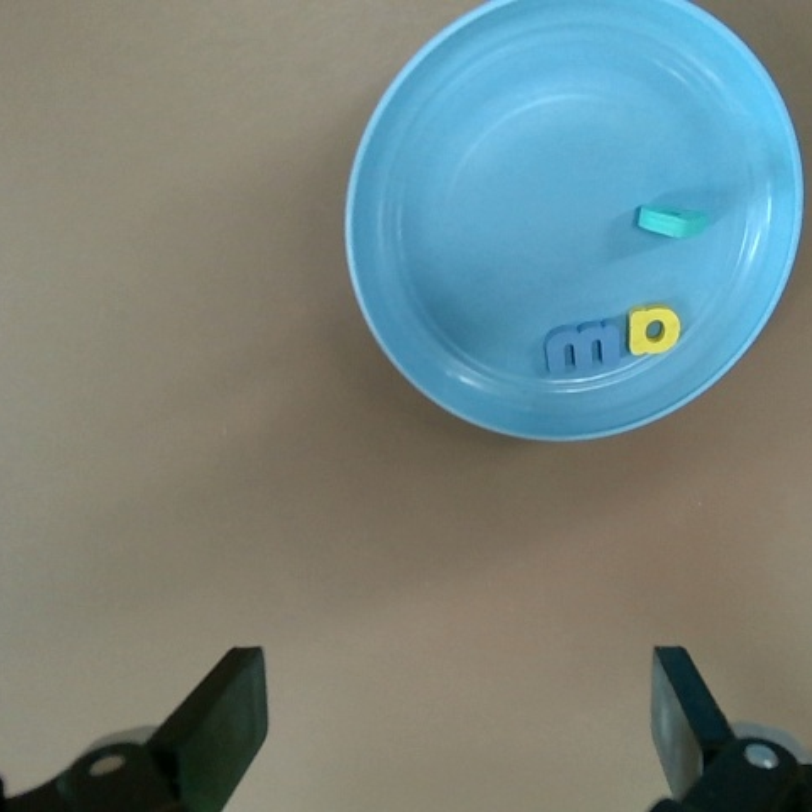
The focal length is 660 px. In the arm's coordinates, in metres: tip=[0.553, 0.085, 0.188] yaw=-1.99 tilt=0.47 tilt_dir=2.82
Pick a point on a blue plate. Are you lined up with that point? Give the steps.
Blue plate: pixel (555, 127)
Going straight down, the gripper lands at: (461, 350)
Offset right in the image ≈ 0.044 m
Offset up in the image ≈ 0.096 m
Image right, in the arm's axes = (cos(yaw), sin(yaw)) = (cos(-1.99), sin(-1.99)) = (-0.407, -0.913)
Image up, in the arm's axes = (-sin(yaw), cos(yaw)) = (0.913, -0.407)
Move = offset right * image right + offset up * image up = 0.044 * (-0.407, -0.913) + 0.096 * (0.913, -0.407) = (0.070, -0.079) m
Goal = tip + move = (0.553, 0.085) + (0.070, -0.079) = (0.623, 0.006) m
Distance to move = sqrt(0.070^2 + (-0.079)^2) = 0.106 m
Lined up (within 0.02 m)? 0.106 >= 0.02, so no
